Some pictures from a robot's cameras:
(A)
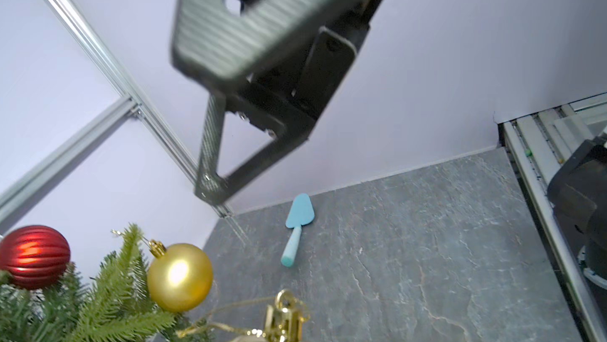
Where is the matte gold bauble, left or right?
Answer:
left
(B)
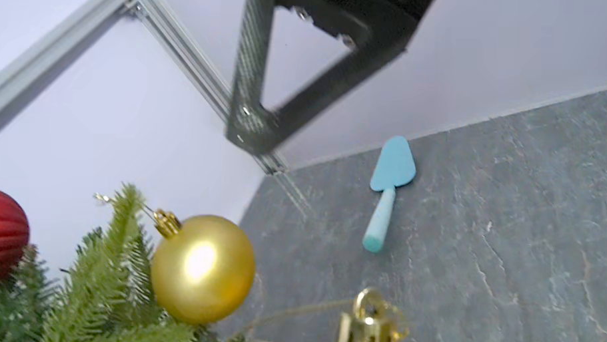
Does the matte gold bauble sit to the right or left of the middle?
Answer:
left
